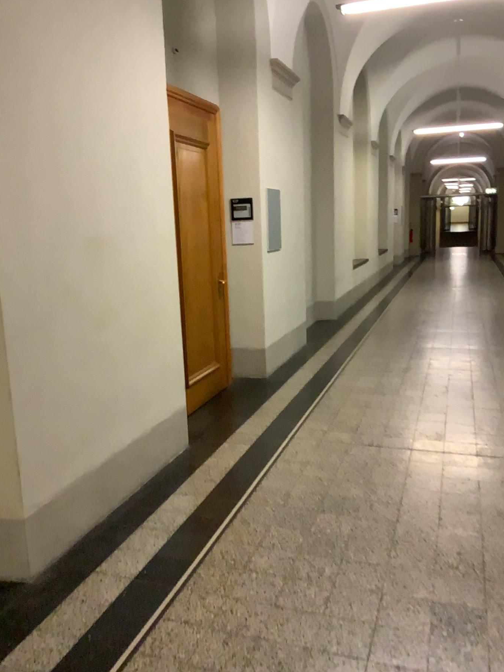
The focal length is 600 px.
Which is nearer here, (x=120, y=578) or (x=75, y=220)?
(x=120, y=578)

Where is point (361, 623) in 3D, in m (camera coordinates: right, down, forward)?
(0.41, 1.09, 2.30)

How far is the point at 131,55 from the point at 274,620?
2996mm

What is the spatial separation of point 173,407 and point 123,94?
195 centimetres

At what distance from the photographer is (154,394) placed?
12.1ft

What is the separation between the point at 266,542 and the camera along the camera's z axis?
2895mm

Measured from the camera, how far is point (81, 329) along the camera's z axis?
2.96 m

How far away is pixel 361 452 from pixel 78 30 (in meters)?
2.93

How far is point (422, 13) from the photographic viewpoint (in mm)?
4188

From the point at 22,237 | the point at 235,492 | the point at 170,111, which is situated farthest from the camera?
the point at 170,111

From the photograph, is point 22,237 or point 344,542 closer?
point 22,237

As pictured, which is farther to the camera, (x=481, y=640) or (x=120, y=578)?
(x=120, y=578)

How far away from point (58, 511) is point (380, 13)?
390 cm

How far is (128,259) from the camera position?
133 inches

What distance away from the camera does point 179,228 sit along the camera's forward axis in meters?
4.67

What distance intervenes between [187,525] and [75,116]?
2.11m

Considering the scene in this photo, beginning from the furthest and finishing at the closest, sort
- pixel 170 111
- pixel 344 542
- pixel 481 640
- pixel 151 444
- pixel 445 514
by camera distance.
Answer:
pixel 170 111 > pixel 151 444 > pixel 445 514 > pixel 344 542 > pixel 481 640

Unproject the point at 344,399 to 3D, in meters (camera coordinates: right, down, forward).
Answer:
(0.77, 0.53, 4.99)

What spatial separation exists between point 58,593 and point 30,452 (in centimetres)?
60

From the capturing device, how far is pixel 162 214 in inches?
142

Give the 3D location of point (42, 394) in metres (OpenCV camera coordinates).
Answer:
(-0.94, 0.26, 2.68)

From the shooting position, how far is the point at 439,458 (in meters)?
3.79

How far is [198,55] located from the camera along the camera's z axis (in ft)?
16.0
